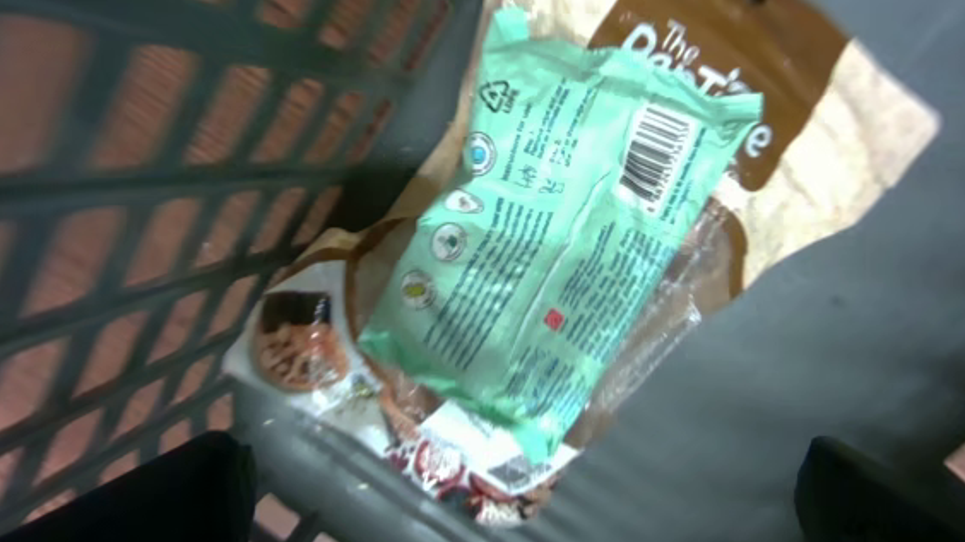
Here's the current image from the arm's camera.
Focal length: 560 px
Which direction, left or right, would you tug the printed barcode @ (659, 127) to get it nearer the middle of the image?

Left.

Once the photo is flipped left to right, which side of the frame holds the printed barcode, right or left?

Left.

